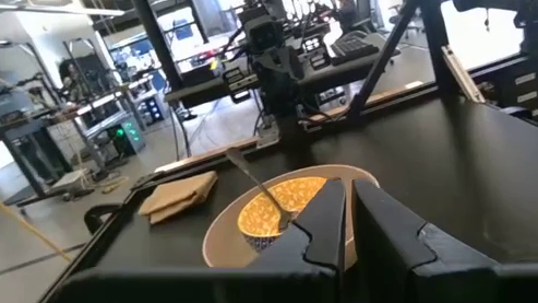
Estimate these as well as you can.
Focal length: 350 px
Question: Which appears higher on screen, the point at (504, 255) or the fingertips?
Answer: the fingertips

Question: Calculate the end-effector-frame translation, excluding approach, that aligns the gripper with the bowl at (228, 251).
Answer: 118mm to the left, 221mm down

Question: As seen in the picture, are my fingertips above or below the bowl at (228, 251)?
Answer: above

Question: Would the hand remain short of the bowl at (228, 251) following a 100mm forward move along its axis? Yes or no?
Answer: yes

